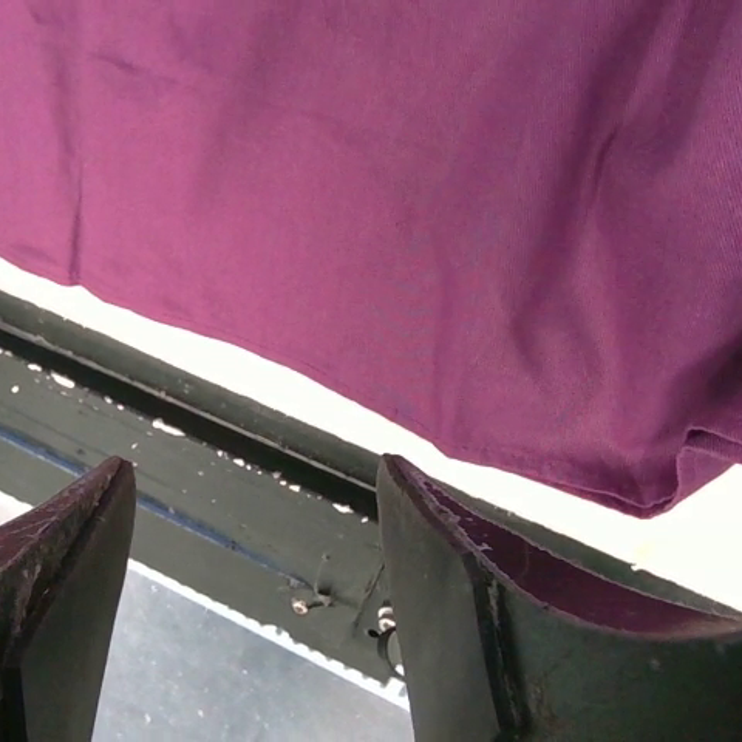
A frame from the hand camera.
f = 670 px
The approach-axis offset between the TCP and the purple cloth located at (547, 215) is 8.7 cm.
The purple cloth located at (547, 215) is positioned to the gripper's right.
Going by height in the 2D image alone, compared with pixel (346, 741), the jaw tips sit higher.
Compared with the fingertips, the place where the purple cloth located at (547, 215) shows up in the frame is higher.
